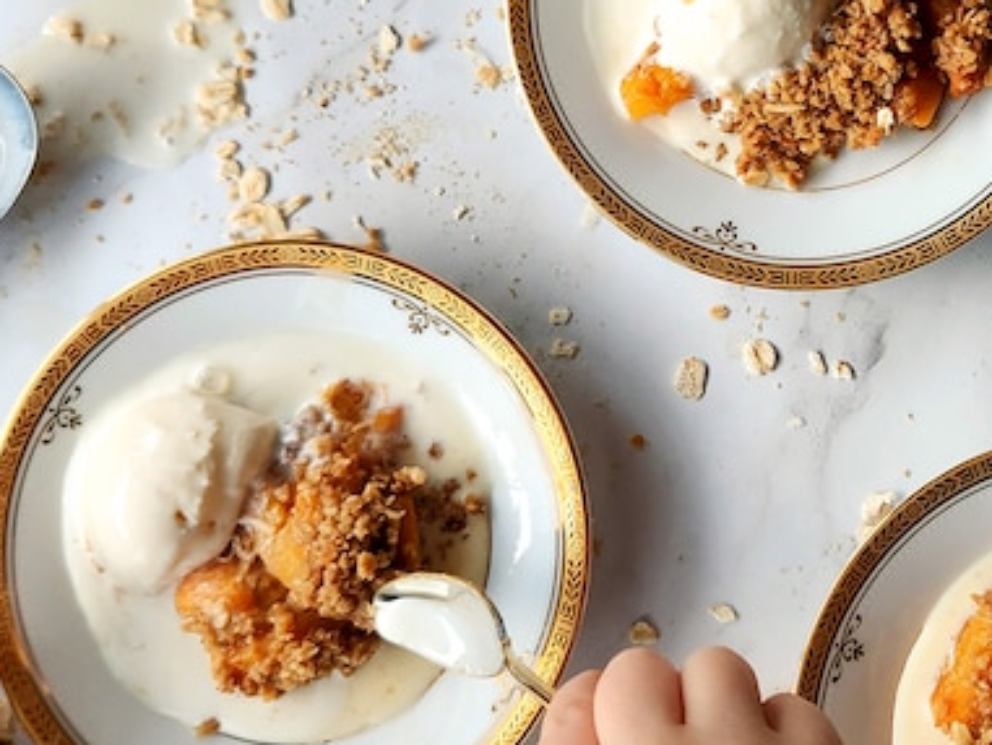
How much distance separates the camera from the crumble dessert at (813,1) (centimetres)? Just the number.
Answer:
51.1
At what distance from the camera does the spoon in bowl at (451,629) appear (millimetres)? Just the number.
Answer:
498
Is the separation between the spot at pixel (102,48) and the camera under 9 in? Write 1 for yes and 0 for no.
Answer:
0
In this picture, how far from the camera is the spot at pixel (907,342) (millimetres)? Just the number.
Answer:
540
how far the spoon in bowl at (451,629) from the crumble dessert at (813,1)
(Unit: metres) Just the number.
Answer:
0.187
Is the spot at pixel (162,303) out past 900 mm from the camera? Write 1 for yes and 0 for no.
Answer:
0
